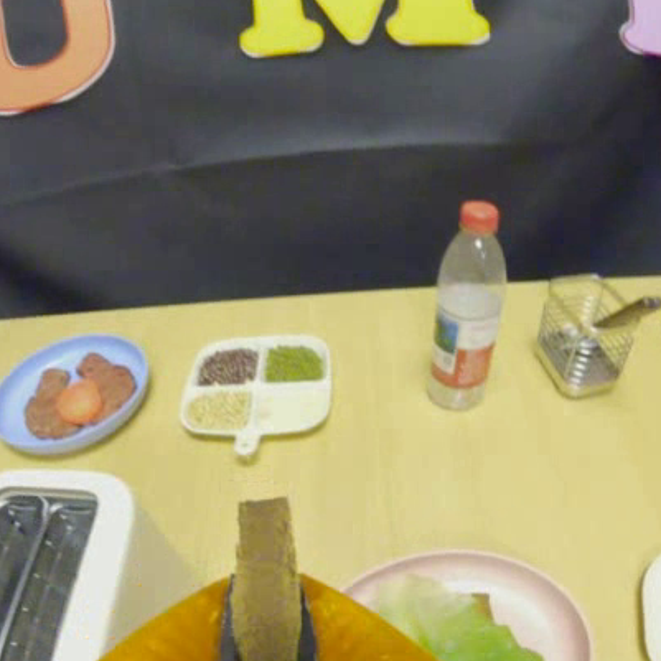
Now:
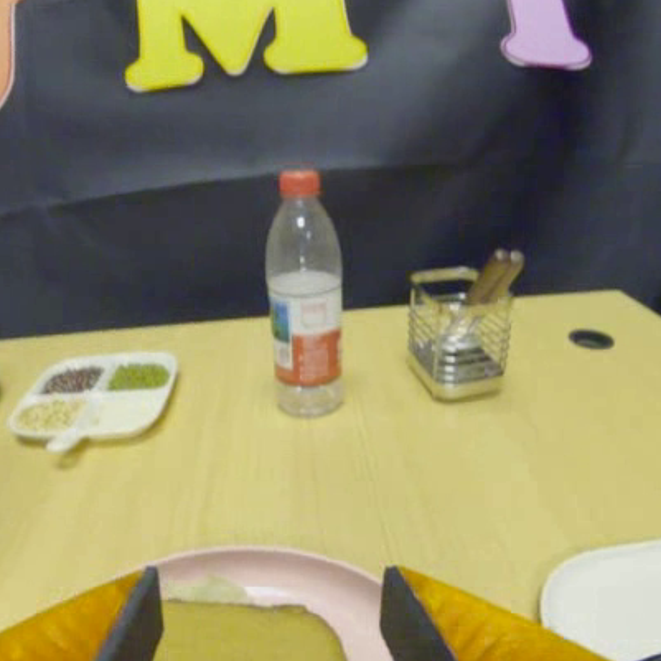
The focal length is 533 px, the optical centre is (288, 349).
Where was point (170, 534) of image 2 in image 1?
[363, 532]
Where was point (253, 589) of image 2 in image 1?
[451, 584]
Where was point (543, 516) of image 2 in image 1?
[644, 513]
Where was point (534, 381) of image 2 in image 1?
[638, 376]
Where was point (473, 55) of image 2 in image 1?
[593, 39]
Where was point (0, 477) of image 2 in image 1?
[187, 475]
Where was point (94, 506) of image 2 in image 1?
[289, 504]
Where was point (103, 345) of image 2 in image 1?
[242, 321]
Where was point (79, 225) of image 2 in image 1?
[199, 192]
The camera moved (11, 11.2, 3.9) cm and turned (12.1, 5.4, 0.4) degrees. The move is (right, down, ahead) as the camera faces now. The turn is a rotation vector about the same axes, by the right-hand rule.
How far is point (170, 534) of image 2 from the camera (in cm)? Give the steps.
Same point in image 1: (363, 532)
Lens distortion: too large to triangulate
Depth by eye: about 34.2 cm
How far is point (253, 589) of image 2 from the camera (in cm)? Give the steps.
Same point in image 1: (451, 584)
Lens distortion: too large to triangulate
Depth by eye: about 27.3 cm
